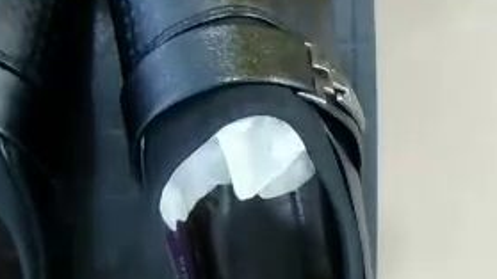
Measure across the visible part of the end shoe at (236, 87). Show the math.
True span: about 6.6 cm
Endpoints: (125, 105), (336, 71)
Span in the image = sqrt((336 - 125)^2 + (105 - 71)^2) = 214 px
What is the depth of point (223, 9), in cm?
19.2
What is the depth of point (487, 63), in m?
0.364
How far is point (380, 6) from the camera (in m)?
0.367
